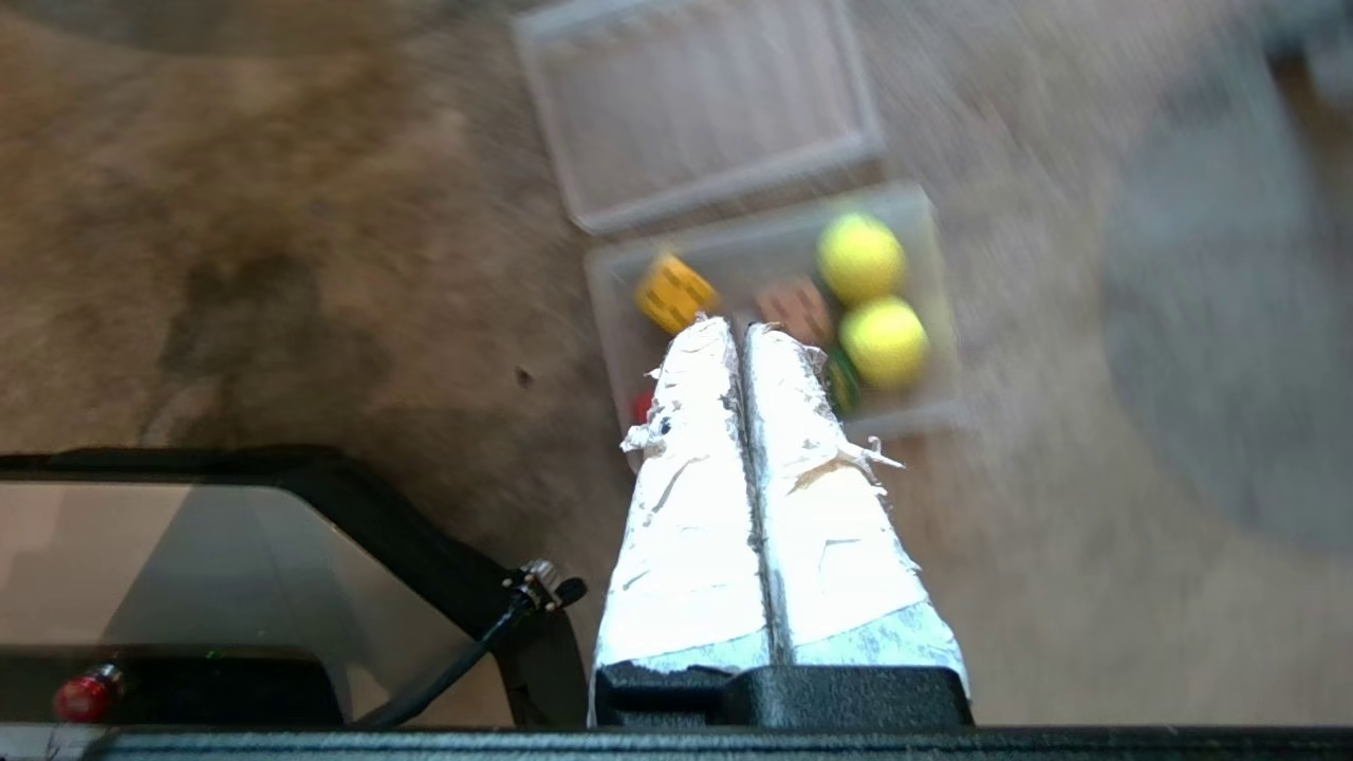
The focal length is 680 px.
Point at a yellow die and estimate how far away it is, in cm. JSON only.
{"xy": [673, 294], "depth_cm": 55.0}
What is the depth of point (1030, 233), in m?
0.600
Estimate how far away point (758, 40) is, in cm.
58.2
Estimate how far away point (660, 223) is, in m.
0.596
